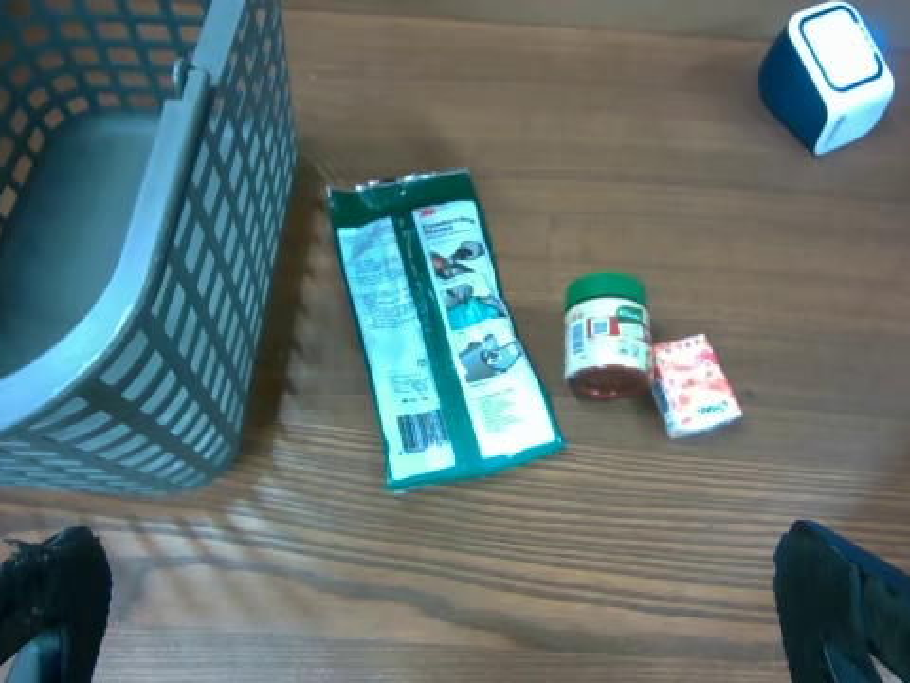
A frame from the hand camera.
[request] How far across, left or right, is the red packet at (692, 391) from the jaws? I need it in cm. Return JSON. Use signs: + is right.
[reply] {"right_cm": 18.4}
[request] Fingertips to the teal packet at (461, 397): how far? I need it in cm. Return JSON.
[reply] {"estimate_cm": 38.9}
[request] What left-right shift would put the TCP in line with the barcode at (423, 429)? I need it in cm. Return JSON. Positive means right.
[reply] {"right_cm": -2.5}
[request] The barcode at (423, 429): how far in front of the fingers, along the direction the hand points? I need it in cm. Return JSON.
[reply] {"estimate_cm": 32.3}
